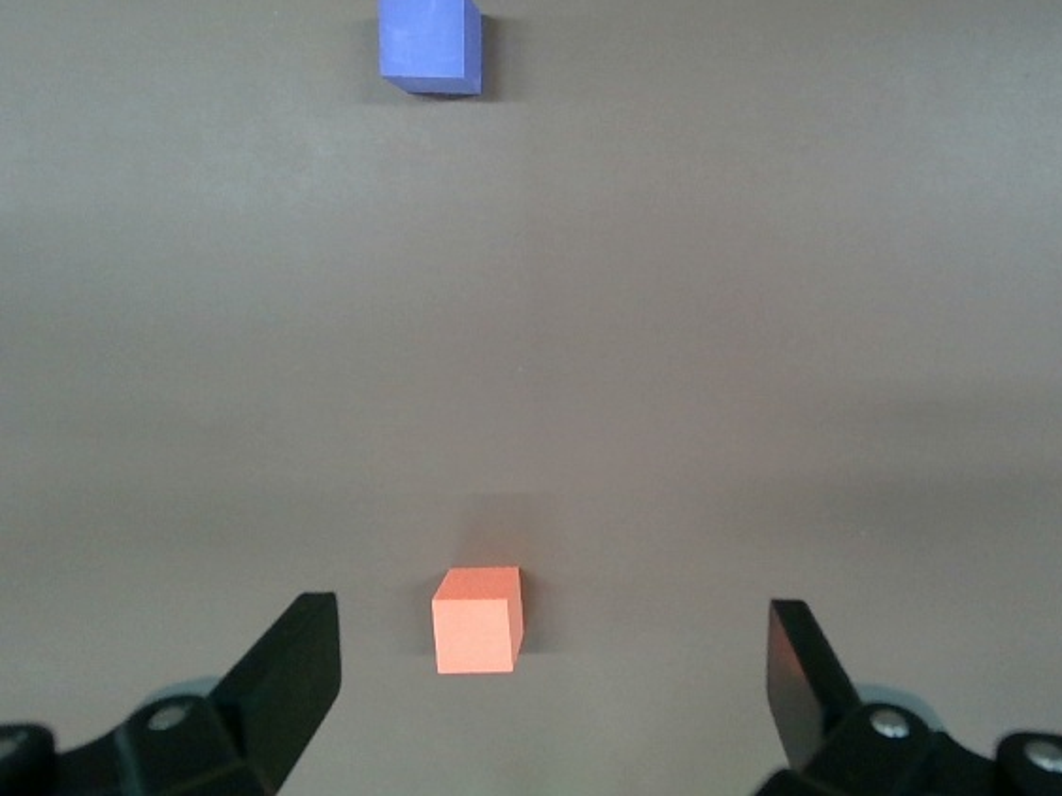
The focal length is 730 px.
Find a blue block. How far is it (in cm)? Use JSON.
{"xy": [429, 27], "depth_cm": 50.4}
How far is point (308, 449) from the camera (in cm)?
61.3
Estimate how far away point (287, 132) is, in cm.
57.3
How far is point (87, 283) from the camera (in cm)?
59.4
